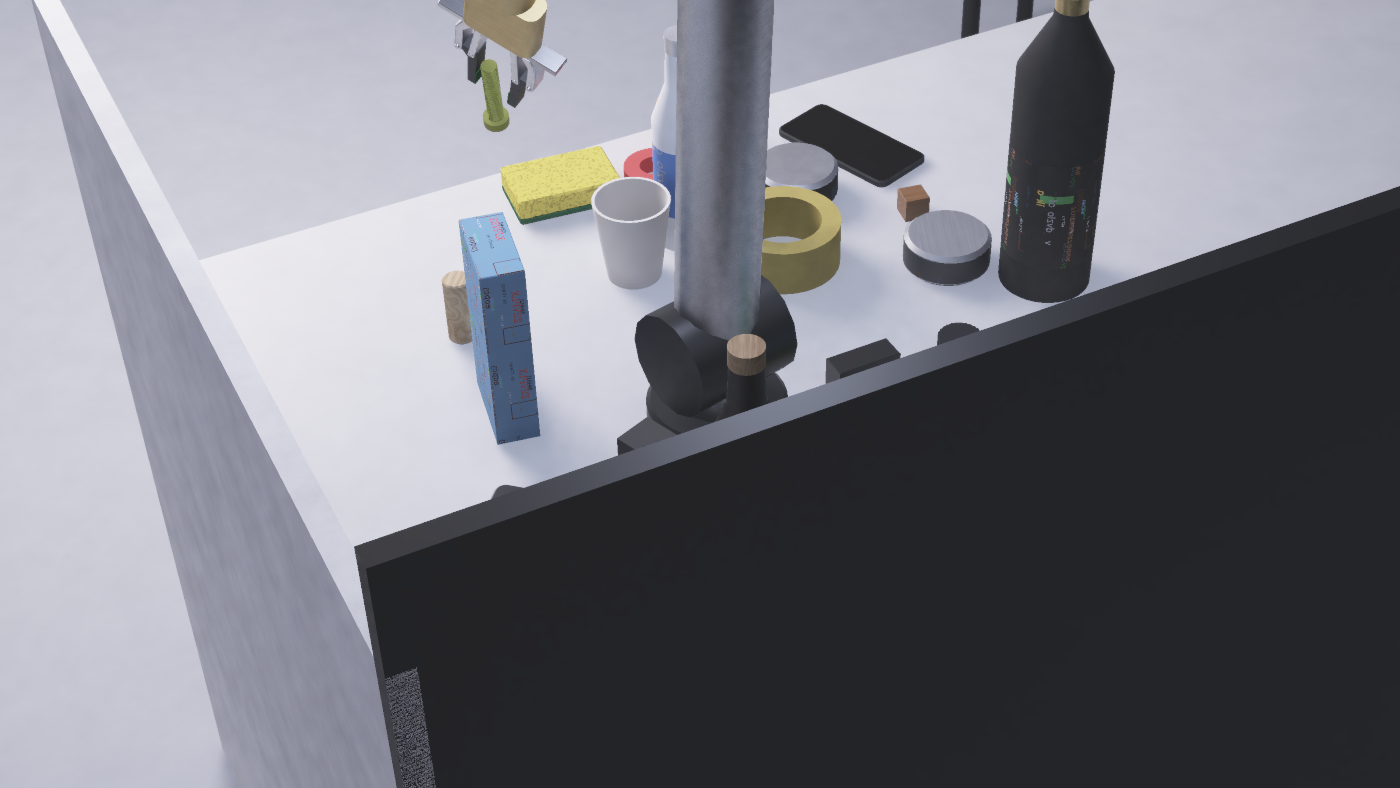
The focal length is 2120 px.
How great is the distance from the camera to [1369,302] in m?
1.474

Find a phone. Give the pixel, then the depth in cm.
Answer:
(853,145), 222.3 cm

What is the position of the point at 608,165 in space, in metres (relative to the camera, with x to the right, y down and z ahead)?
(-0.094, -0.234, 2.170)

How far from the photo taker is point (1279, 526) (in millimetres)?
1589

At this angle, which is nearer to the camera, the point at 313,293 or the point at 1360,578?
the point at 1360,578

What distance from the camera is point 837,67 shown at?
3.674 meters

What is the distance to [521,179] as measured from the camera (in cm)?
215.4

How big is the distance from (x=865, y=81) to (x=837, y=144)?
0.141 metres

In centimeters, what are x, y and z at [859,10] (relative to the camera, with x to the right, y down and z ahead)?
(28.7, -69.0, 381.9)

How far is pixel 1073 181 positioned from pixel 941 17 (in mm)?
1922

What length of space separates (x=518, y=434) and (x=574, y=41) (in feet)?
6.520

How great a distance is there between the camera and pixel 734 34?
1.582 metres

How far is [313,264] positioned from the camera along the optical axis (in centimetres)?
209.7

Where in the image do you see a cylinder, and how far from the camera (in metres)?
[456, 307], 1.966 metres

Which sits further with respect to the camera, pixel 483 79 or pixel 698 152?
pixel 483 79

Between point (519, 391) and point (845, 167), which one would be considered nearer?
point (519, 391)

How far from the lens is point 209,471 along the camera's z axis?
1.749m

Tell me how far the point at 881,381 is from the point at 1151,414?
0.237m

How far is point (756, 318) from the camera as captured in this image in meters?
1.803
